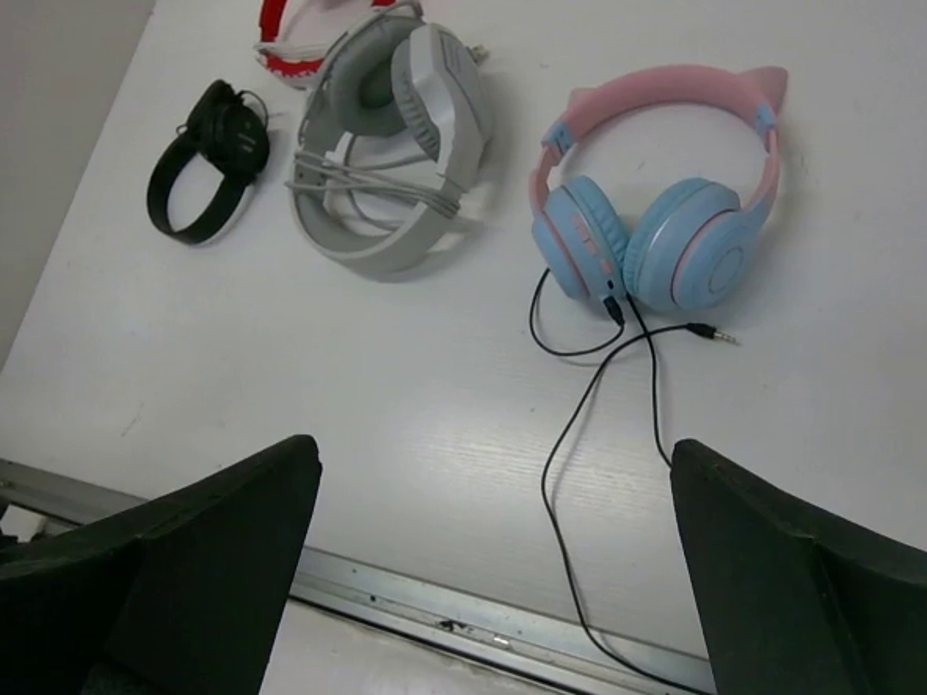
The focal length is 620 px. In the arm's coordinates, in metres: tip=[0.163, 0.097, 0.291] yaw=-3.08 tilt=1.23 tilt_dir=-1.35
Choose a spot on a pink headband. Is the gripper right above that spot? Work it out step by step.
Pink headband: at (750, 94)
Spot straight below the gripper: (684, 532)
Gap right in the picture ≈ 0.075 m
Gap up in the picture ≈ 0.300 m
Picture right, in the arm's axes = (cos(yaw), sin(yaw)) = (cos(-3.08), sin(-3.08)) = (-0.998, -0.062)
Picture up, in the arm's axes = (-sin(yaw), cos(yaw)) = (0.062, -0.998)
Move = gap right × picture right + gap up × picture up = 0.075 × (-0.998, -0.062) + 0.300 × (0.062, -0.998) = (-0.056, -0.304) m
Target = tip + move = (0.163, 0.097) + (-0.056, -0.304) = (0.107, -0.207) m
Distance to move = √((-0.056)² + (-0.304)²) = 0.309 m
Lined up (within 0.02 m)? 0.309 ≥ 0.02, so no
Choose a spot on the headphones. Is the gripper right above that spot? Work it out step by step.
Headphones: at (684, 258)
Spot straight below the gripper: (684, 532)
Gap right in the picture ≈ 0.024 m
Gap up in the picture ≈ 0.157 m
Picture right, in the arm's axes = (cos(yaw), sin(yaw)) = (cos(-3.08), sin(-3.08)) = (-0.998, -0.062)
Picture up, in the arm's axes = (-sin(yaw), cos(yaw)) = (0.062, -0.998)
Move = gap right × picture right + gap up × picture up = 0.024 × (-0.998, -0.062) + 0.157 × (0.062, -0.998) = (-0.014, -0.158) m
Target = tip + move = (0.163, 0.097) + (-0.014, -0.158) = (0.149, -0.061) m
Distance to move = √((-0.014)² + (-0.158)²) = 0.159 m
Lined up (within 0.02 m)? 0.159 ≥ 0.02, so no
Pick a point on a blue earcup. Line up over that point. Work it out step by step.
Blue earcup: at (587, 223)
Spot straight below the gripper: (684, 532)
Gap right in the picture ≈ -0.034 m
Gap up in the picture ≈ 0.190 m
Picture right, in the arm's axes = (cos(yaw), sin(yaw)) = (cos(-3.08), sin(-3.08)) = (-0.998, -0.062)
Picture up, in the arm's axes = (-sin(yaw), cos(yaw)) = (0.062, -0.998)
Move = gap right × picture right + gap up × picture up = -0.034 × (-0.998, -0.062) + 0.190 × (0.062, -0.998) = (0.046, -0.188) m
Target = tip + move = (0.163, 0.097) + (0.046, -0.188) = (0.209, -0.091) m
Distance to move = √(0.046² + (-0.188)²) = 0.194 m
Already lined up (within 0.02 m)? 0.194 ≥ 0.02, so no
